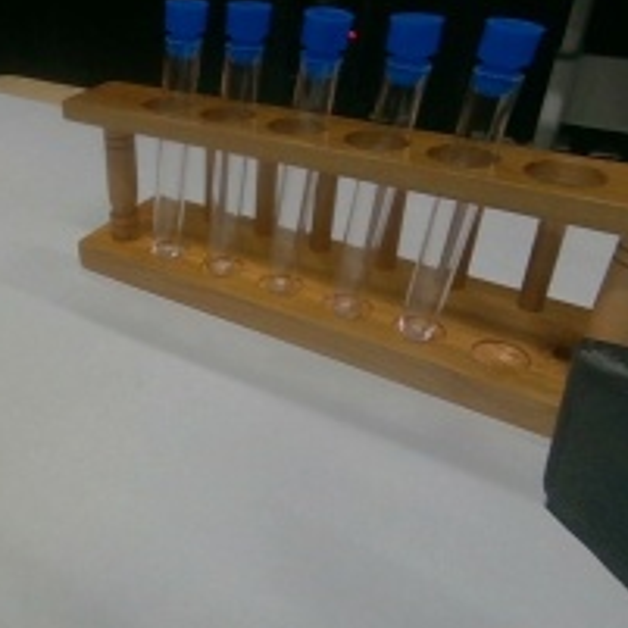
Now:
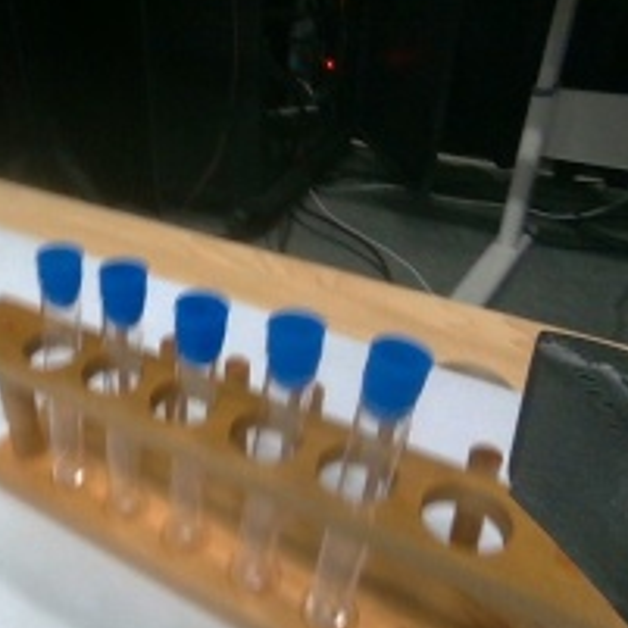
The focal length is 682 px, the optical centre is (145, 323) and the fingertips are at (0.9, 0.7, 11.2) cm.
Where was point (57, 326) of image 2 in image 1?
[174, 78]
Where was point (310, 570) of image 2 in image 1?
[399, 304]
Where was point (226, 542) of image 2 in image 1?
[320, 289]
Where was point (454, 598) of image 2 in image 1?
[531, 320]
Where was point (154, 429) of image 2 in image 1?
[276, 140]
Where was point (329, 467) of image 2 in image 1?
[439, 153]
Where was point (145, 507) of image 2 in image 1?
[241, 270]
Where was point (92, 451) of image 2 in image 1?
[188, 234]
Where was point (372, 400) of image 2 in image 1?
[481, 69]
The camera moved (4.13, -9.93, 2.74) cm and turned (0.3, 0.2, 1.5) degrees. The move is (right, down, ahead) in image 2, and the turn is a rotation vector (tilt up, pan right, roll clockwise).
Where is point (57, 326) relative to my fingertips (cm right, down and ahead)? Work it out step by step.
Same point in image 1: (174, 78)
Lens distortion: small
With the camera's turn undone = (174, 78) rotated by (-0.3, -0.2, -1.5) degrees = (165, 81)
Parallax in y = 81 − 326 = -245 px
Pixels from centre = 81 − 323 = -242 px
Depth = (focal length × move down − pixels from centre × move ahead) / parallax = (682 × (-9.93) − (-242) × 2.74) / (-245) = (-6772.26 − (-663.08)) / (-245) = -6109.18 / (-245) = 24.9 cm
Right of the camera = (x − centre x) × depth / focal length = (57 − 145) × 24.9 / 682 = -3.2 cm
Down from the camera = (y − centre y) × depth / focal length = (326 − 323) × 24.9 / 682 = 0.1 cm
From the fingertips = (right, down, depth) − fingertips = (-3.2, 0.1, 24.9) − (0.9, 0.7, 11.2) = (-4.1, -0.6, 13.7) cm
If I closed now, would that point be between the fingertips? no
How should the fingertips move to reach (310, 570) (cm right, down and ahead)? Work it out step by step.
Same point in image 1: (399, 304)
Lens distortion: small
With the camera's turn undone = (399, 304) rotated by (-0.3, -0.2, -1.5) degrees = (396, 301)
Parallax in y = 301 − 570 = -269 px
Pixels from centre = 301 − 323 = -22 px
Depth = (focal length × move down − pixels from centre × move ahead) / parallax = (682 × (-9.93) − (-22) × 2.74) / (-269) = (-6772.26 − (-60.28)) / (-269) = -6711.98 / (-269) = 25.0 cm
Right of the camera = (x − centre x) × depth / focal length = (310 − 145) × 25.0 / 682 = 6.0 cm
Down from the camera = (y − centre y) × depth / focal length = (570 − 323) × 25.0 / 682 = 9.1 cm
From the fingertips = (right, down, depth) − fingertips = (6.0, 9.1, 25.0) − (0.9, 0.7, 11.2) = (5.1, 8.4, 13.8) cm
If I closed now, would that point be between the fingertips? no
